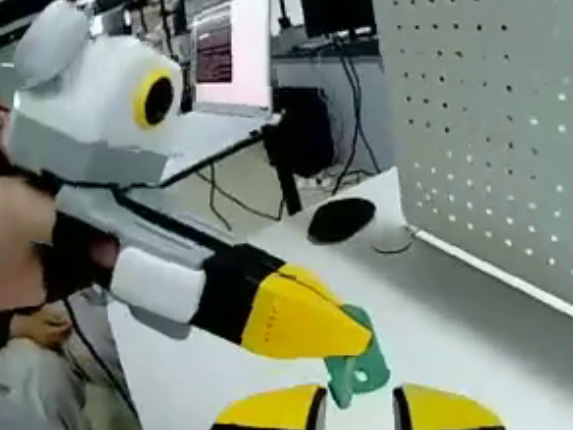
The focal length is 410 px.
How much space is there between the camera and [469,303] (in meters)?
0.380

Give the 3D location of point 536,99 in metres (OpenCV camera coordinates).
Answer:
(0.195, -0.091, 0.275)

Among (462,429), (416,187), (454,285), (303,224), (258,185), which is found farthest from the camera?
(258,185)

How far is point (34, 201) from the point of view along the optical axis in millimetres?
151

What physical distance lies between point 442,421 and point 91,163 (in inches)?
5.84

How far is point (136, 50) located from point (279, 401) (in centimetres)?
14.4

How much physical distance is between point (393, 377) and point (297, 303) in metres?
0.229

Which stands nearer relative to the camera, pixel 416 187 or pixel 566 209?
pixel 566 209

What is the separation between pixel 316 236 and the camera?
0.552m

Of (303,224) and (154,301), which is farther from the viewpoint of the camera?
(303,224)

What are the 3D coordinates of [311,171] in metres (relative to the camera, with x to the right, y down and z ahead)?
(0.162, -0.285, 2.737)

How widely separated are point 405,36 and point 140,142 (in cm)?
31.1

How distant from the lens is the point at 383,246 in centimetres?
50.5

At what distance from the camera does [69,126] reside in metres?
0.145

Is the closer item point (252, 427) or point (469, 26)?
point (252, 427)

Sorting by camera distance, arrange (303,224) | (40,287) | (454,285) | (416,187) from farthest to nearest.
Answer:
(303,224) → (416,187) → (454,285) → (40,287)

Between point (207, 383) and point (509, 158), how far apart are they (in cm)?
35.1

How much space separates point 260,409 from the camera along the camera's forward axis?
0.091 m

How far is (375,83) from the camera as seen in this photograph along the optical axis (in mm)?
2215

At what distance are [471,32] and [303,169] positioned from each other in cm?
244.2

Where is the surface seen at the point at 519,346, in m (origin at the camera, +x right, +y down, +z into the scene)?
(0.201, 0.121, 0.313)

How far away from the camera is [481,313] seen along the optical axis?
0.363 metres

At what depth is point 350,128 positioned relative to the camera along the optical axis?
2.518 m
